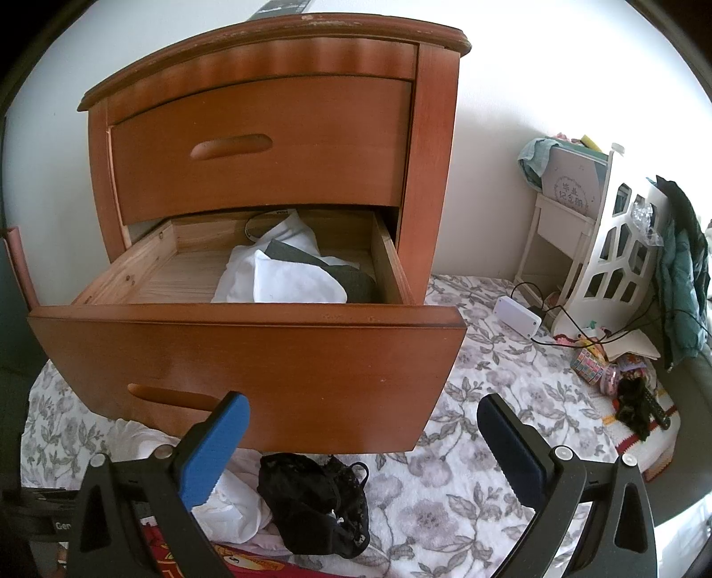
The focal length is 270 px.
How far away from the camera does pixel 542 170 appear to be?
0.472 m

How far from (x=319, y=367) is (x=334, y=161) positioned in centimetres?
21.4

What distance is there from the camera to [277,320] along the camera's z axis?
4.91 inches

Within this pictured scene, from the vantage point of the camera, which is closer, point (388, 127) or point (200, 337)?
point (200, 337)

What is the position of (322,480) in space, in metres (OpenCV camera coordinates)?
(-0.039, 0.173, 0.244)

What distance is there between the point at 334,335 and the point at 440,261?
65.2 cm

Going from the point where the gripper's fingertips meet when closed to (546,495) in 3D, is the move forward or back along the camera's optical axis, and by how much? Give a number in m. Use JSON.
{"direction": "back", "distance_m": 0.081}

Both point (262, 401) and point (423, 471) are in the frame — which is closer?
point (262, 401)

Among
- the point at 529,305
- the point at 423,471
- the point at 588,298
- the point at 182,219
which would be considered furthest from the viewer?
the point at 529,305

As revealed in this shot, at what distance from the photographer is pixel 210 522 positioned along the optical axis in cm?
17.6

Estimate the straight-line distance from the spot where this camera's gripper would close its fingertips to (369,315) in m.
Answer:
0.035

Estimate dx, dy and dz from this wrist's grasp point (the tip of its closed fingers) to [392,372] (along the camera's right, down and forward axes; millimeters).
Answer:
(16, -4, 17)

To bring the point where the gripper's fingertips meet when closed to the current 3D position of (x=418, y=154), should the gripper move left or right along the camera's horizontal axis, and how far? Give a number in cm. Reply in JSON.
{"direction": "right", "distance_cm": 5.8}

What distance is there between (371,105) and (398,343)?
0.235 m

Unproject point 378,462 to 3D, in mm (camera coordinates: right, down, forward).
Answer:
(23, 192, 314)

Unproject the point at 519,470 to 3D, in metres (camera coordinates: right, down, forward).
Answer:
(0.051, 0.051, 0.067)

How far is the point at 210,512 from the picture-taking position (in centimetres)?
18.3

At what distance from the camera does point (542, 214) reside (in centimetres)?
59.3

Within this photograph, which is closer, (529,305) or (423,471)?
(423,471)

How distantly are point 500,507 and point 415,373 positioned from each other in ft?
0.926

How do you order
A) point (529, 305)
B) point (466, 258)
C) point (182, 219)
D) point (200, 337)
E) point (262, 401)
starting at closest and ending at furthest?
1. point (200, 337)
2. point (262, 401)
3. point (182, 219)
4. point (529, 305)
5. point (466, 258)

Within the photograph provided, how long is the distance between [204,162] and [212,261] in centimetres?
16.9

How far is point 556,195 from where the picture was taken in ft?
1.684

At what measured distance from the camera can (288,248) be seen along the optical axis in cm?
28.5

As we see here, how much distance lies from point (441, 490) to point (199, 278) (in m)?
0.422

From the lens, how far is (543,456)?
2.37 inches

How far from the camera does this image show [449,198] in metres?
0.617
